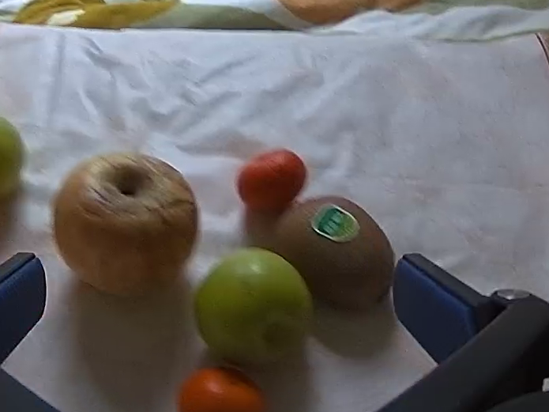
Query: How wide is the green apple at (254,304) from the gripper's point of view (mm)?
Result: I'd say 51 mm.
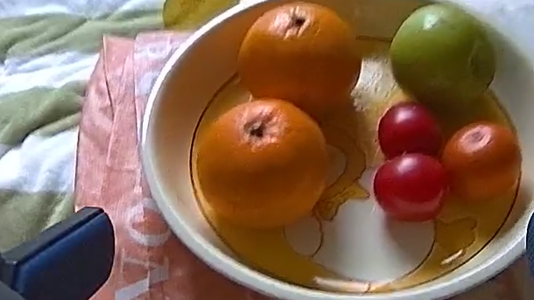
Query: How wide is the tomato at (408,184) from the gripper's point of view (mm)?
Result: I'd say 33 mm.
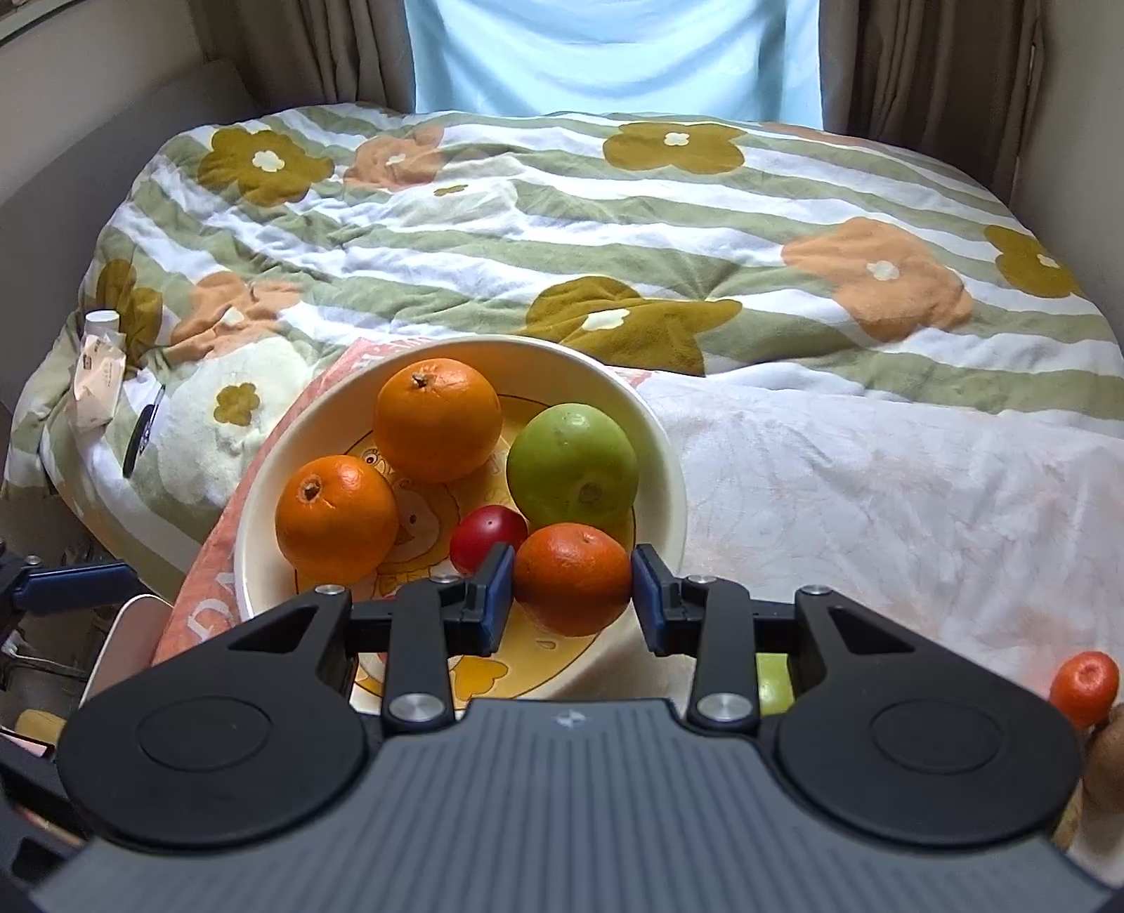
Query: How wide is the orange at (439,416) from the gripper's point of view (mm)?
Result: I'd say 58 mm.
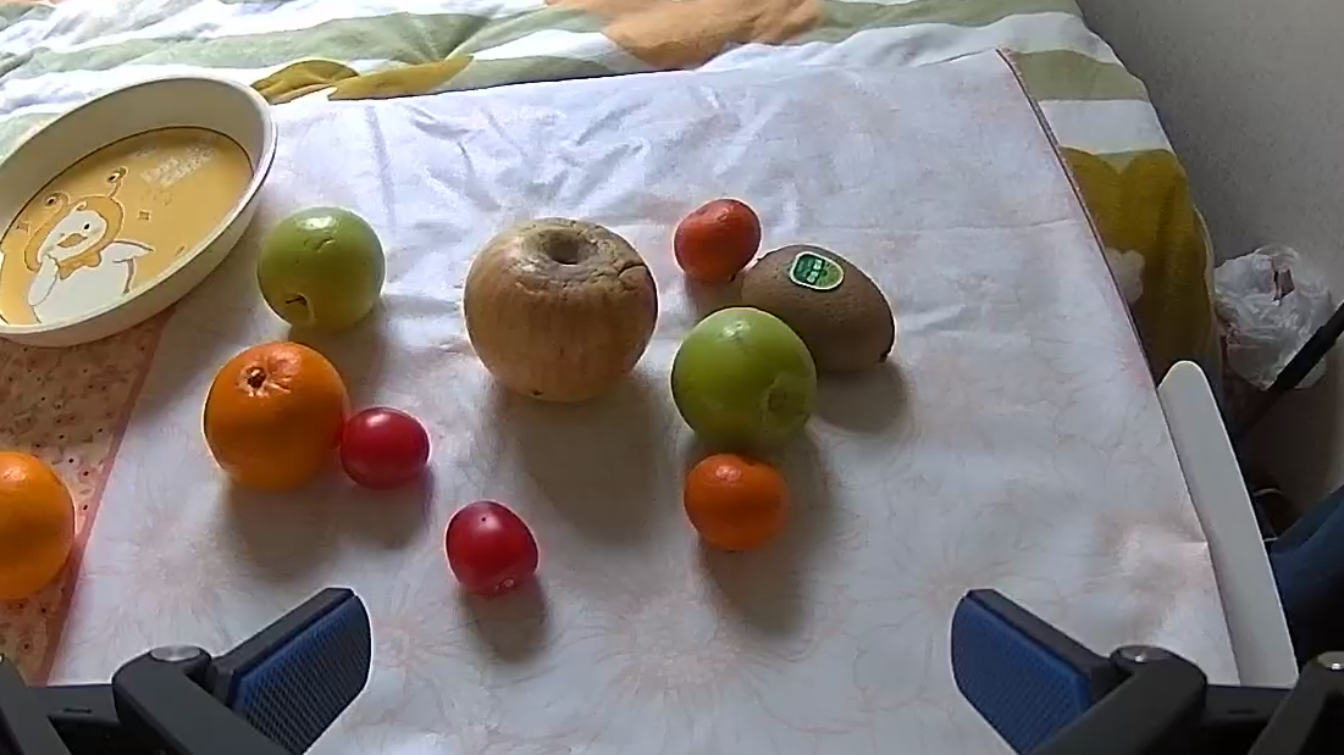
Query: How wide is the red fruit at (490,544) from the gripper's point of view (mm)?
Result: I'd say 30 mm.
